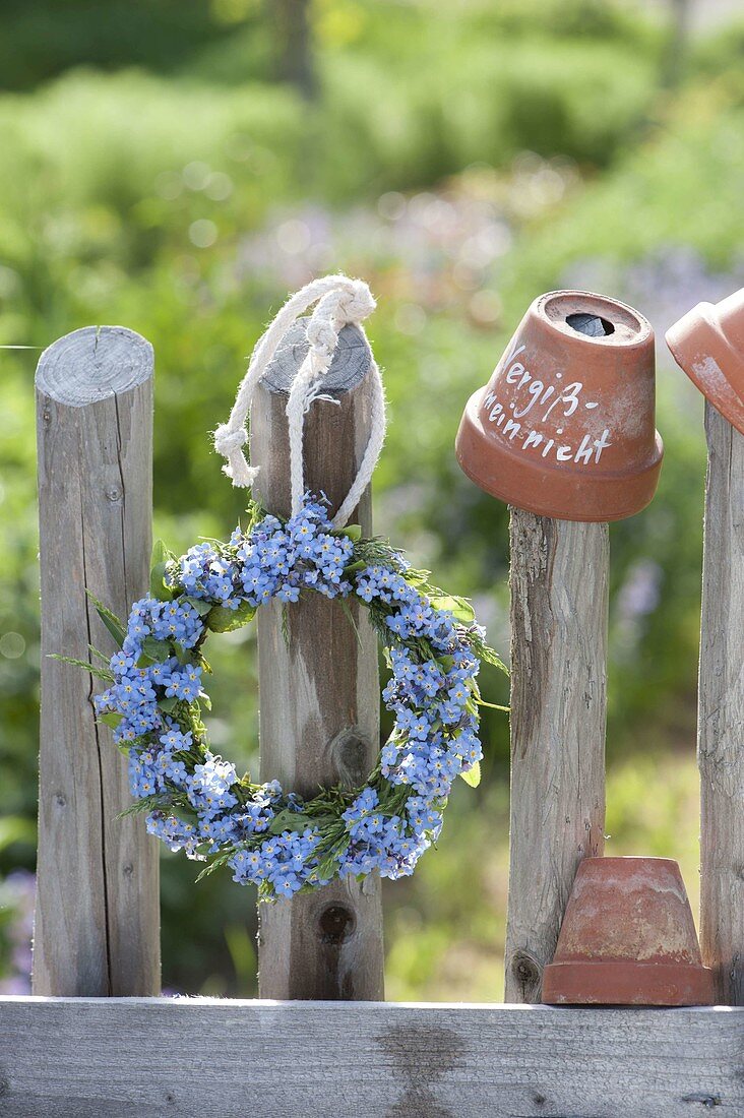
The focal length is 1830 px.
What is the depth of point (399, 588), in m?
1.104
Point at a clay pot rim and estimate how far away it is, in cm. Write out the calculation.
Position in the image: (628, 984)
Endpoints: (543, 982), (713, 986)
Span in pixels = √((713 - 543)² + (986 - 982)²) = 170 px
Physical span ≈ 10.3 cm
Depth = focal length · physical span / span in pixels = 1830 · 10.3 / 170 = 110.9 cm
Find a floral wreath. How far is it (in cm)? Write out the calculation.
Position in the image: (231, 603)
Endpoints: (293, 299), (293, 893)
Span in pixels = 893 - 299 = 594 px
Physical span ≈ 36.4 cm
Depth = focal length · physical span / span in pixels = 1830 · 36.4 / 594 = 112.1 cm
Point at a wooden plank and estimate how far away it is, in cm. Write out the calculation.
Position in the image: (318, 683)
Endpoints: (301, 320), (323, 996)
Span in pixels = √((323 - 301)² + (996 - 320)²) = 676 px
Physical span ≈ 43.2 cm
Depth = focal length · physical span / span in pixels = 1830 · 43.2 / 676 = 116.9 cm
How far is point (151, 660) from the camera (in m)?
1.123
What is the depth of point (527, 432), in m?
1.105
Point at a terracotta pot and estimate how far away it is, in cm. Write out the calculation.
Position in the image: (567, 414)
Endpoints: (543, 514), (599, 295)
Span in pixels = √((599 - 543)² + (514 - 295)²) = 226 px
Physical span ≈ 13.6 cm
Depth = focal length · physical span / span in pixels = 1830 · 13.6 / 226 = 110.1 cm
